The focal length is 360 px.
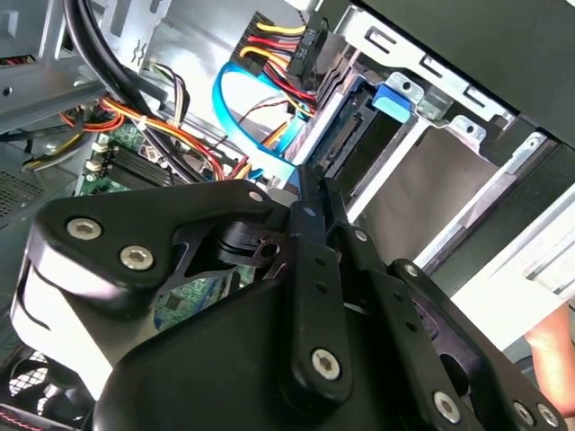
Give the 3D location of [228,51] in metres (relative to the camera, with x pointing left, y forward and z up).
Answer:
(0.048, 0.295, 0.135)

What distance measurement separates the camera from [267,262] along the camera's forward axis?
11.5 cm

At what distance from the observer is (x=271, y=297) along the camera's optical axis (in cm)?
8.6

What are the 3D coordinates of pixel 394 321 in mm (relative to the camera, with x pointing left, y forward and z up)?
(-25, 83, -25)

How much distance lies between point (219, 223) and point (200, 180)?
175 millimetres

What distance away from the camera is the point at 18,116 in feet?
0.653

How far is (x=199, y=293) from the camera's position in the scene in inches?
15.85

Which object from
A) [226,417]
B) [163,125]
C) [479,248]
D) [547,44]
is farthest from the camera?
[163,125]

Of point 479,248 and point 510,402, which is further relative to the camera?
point 479,248

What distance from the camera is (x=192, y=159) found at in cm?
31.8

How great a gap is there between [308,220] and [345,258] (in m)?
0.017

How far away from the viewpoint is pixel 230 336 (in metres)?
0.071

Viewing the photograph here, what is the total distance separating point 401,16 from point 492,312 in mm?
395

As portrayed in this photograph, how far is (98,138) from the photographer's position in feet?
1.046

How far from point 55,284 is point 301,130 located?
0.182m

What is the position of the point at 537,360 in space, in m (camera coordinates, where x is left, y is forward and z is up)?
(-0.377, 0.527, -0.221)

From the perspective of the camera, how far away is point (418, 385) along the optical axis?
0.067 m

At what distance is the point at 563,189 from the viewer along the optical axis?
5.98 inches

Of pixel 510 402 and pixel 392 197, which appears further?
pixel 392 197

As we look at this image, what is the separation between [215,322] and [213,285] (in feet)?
1.097

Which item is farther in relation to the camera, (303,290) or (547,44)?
(547,44)

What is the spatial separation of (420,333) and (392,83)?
0.108 meters

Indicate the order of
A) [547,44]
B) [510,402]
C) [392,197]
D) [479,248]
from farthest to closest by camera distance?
[392,197] → [479,248] → [547,44] → [510,402]
